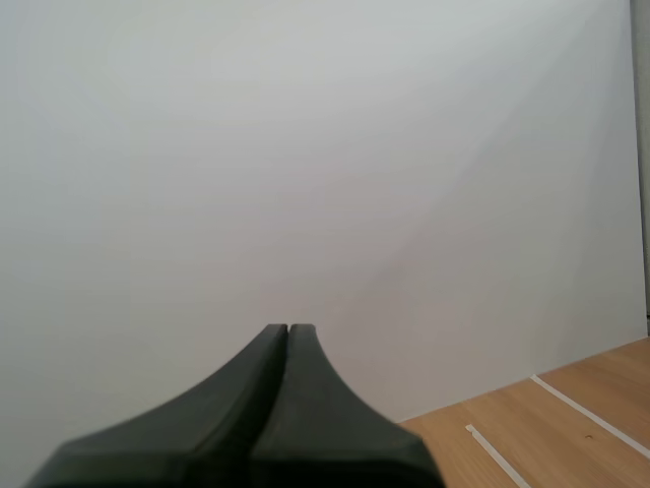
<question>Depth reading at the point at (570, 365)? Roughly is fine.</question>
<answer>28 inches</answer>
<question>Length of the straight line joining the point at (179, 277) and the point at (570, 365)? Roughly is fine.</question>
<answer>27 inches</answer>
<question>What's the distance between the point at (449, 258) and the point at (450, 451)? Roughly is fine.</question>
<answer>11 inches</answer>
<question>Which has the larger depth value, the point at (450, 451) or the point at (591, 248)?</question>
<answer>the point at (591, 248)</answer>
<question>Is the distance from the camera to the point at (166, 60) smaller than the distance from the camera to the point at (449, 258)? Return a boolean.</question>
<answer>true</answer>
